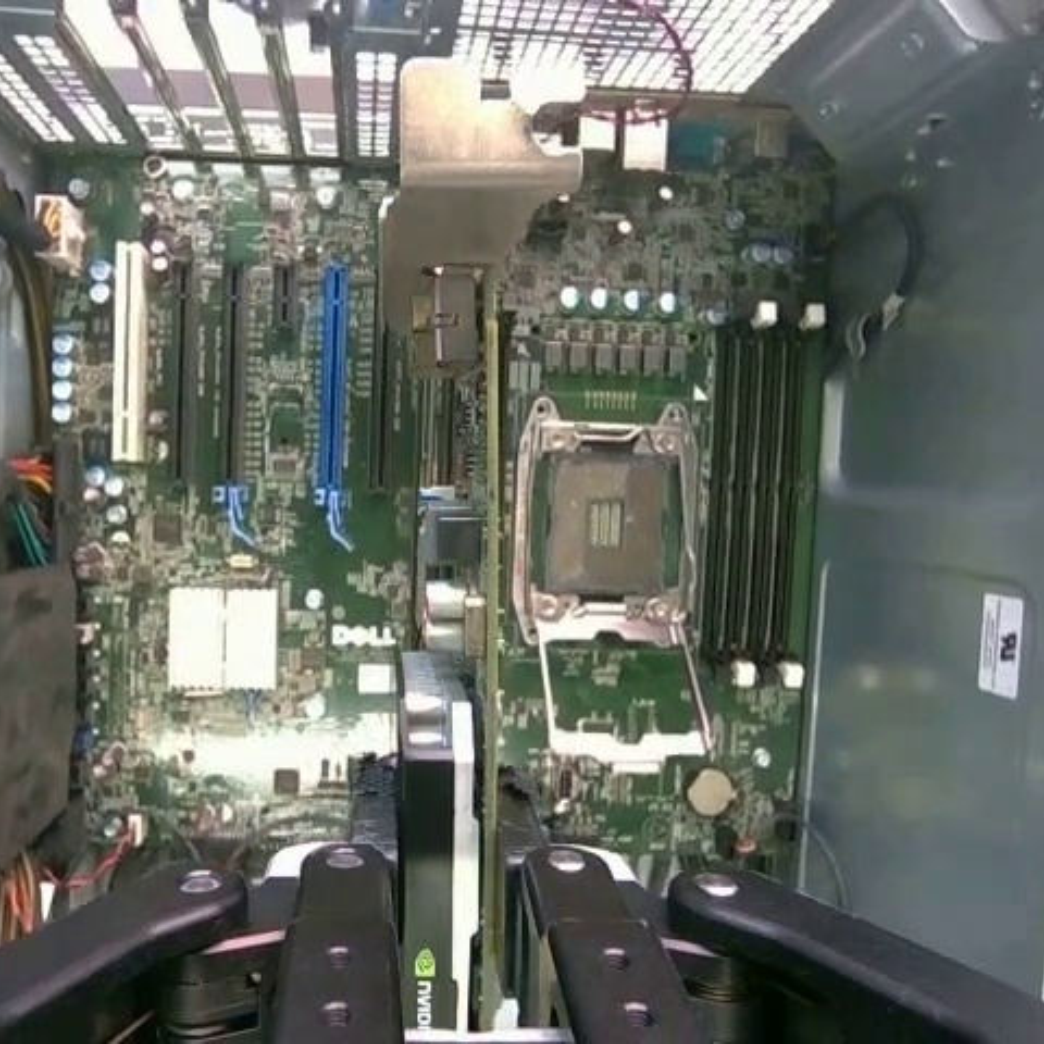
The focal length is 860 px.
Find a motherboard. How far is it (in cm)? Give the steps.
Pixel: (286, 520)
Edges: (81, 503), (812, 488)
Span in the image = sqrt((812 - 81)^2 + (503 - 488)^2) = 731 px
Physical span: about 30.6 cm
Distance = focal length * physical span / span in the image = 860 * 30.6 / 731 = 36.0 cm
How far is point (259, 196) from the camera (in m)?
0.35
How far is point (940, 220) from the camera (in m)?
0.29
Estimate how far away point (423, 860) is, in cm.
12.9
